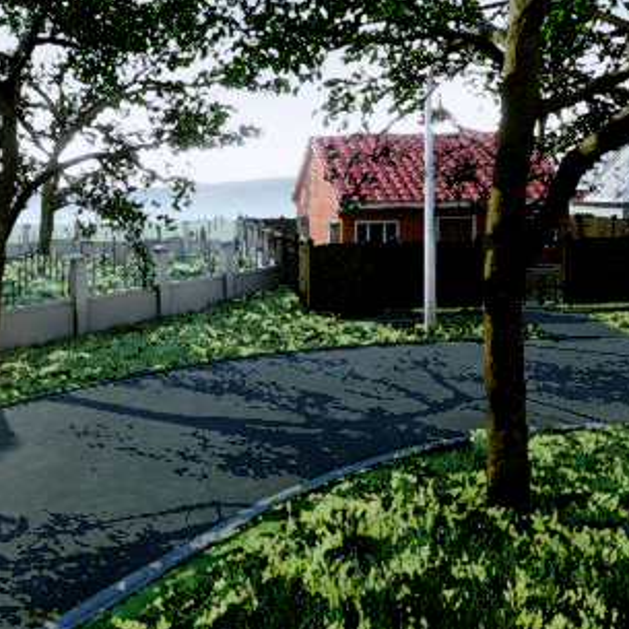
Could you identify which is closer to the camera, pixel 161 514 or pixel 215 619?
pixel 215 619

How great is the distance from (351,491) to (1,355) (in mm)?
11457

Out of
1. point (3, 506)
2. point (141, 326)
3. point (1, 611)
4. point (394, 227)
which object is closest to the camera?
point (1, 611)

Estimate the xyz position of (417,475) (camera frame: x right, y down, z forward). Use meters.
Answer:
(1.47, 2.43, 11.50)

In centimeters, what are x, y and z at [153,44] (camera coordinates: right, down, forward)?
(-373, -631, 1426)

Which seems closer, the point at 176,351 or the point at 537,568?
the point at 537,568

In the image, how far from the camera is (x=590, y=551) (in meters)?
9.26

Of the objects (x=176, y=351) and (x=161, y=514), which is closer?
(x=161, y=514)

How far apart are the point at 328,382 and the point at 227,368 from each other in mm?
2718

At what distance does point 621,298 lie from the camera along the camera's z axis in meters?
26.5

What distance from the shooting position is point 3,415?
1311 centimetres

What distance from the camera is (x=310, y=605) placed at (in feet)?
25.2

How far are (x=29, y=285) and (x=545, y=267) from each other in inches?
876

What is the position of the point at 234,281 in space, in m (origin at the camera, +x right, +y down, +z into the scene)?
(-3.38, -1.42, 26.65)

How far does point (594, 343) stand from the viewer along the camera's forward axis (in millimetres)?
21064

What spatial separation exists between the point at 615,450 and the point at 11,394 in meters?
11.8

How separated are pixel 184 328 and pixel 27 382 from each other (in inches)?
265

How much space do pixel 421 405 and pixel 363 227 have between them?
15948 mm

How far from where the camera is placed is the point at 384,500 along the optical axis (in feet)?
34.0

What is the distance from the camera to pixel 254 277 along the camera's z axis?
91.1 ft

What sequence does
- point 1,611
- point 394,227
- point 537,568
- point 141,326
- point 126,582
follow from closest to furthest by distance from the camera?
point 1,611, point 126,582, point 537,568, point 141,326, point 394,227

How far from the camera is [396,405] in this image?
14797 millimetres

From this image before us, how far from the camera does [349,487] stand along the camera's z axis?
10.5m
